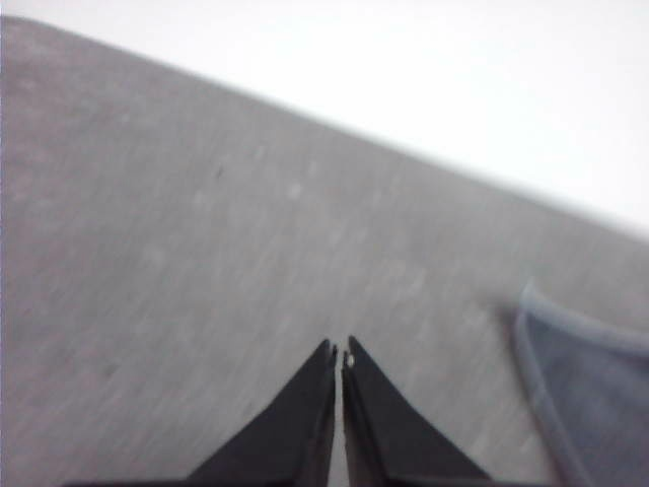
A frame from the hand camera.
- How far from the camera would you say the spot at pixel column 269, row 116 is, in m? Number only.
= 0.658
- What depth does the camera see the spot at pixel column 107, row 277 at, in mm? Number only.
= 294
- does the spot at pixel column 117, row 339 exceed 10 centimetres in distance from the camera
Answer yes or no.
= yes
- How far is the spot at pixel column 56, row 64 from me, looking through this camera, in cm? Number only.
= 54.3
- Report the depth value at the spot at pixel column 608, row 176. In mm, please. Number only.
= 767
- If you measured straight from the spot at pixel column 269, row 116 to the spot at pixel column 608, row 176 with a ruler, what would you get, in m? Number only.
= 0.561
